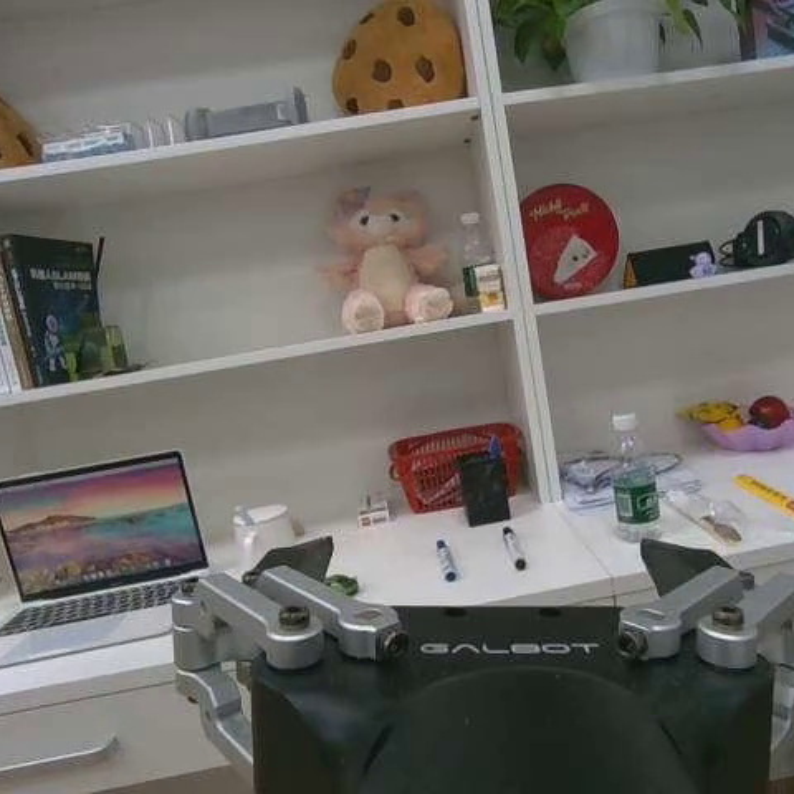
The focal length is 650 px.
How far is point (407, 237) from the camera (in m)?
1.202
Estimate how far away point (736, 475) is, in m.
1.124
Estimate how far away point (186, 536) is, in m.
1.040
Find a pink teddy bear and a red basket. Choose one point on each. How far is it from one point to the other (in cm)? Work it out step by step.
Pink teddy bear: pixel (381, 230), depth ≈ 118.0 cm
Red basket: pixel (424, 470), depth ≈ 117.6 cm
Gap across the image ≈ 44.4 cm
Depth gap = 118.0 - 117.6 = 0.4 cm
Total distance = sqrt(gap across the image^2 + depth gap^2) = sqrt(44.4^2 + 0.4^2) = 44.4 cm
